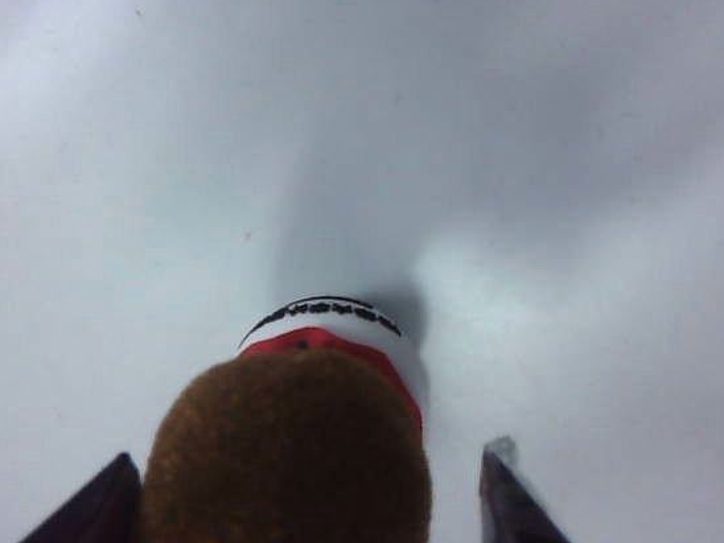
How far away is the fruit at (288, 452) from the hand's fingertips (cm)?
1.5 cm.

